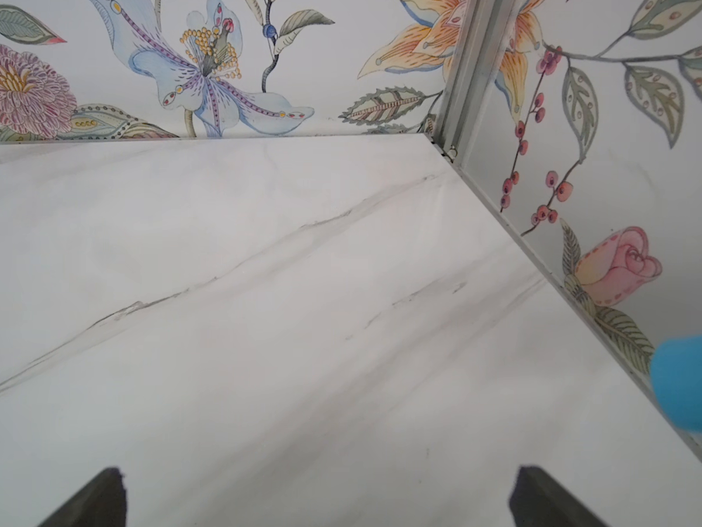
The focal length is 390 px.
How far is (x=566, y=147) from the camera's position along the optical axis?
0.38m

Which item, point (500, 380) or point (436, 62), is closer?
point (500, 380)

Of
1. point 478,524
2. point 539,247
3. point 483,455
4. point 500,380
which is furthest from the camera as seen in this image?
point 539,247

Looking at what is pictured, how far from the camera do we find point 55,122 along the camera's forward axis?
387 millimetres

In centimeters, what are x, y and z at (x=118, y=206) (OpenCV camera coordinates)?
(-18.8, -4.2, 30.1)

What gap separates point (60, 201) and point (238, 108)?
0.21 meters

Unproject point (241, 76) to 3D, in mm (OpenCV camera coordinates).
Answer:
(-119, -186, 416)

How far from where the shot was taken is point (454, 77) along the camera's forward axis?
48.1cm

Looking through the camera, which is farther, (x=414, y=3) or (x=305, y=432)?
(x=414, y=3)

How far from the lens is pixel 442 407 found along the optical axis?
216 mm

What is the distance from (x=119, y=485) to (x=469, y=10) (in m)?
0.50

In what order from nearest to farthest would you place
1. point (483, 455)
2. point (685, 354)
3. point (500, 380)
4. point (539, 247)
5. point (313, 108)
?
point (685, 354), point (483, 455), point (500, 380), point (539, 247), point (313, 108)

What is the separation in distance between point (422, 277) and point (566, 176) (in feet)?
0.62

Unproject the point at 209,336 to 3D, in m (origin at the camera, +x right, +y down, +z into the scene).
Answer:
(-0.085, 0.040, 0.226)

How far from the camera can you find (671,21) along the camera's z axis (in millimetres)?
293

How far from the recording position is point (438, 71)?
0.48 metres

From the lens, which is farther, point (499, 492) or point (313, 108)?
point (313, 108)

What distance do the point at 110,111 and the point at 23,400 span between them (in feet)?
1.03

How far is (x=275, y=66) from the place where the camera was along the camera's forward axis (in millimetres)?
420

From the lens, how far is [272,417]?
0.20m

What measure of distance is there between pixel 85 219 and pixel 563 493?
0.33 m

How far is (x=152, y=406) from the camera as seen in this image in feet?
0.62

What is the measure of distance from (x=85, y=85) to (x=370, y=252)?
0.33 metres
